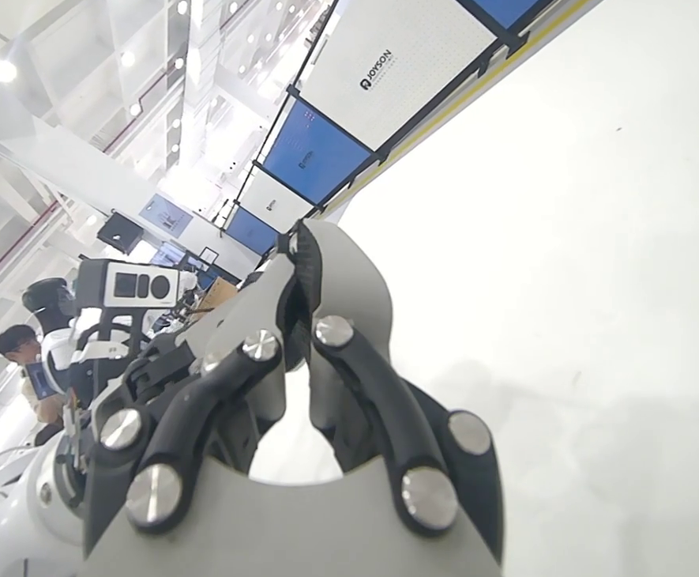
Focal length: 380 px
Prompt: distance camera the point at (469, 114)
Use meters. Tell me briefly.
Response: Looks like 0.49 meters.

Prompt: So which is further, the point at (590, 538) or the point at (372, 83)? Answer in a sentence.
Response: The more distant is the point at (372, 83).

Prompt: Tell me the distance from the viewpoint to the point at (507, 38). Use meters. Answer in a sentence.
Response: I'd estimate 2.04 meters.

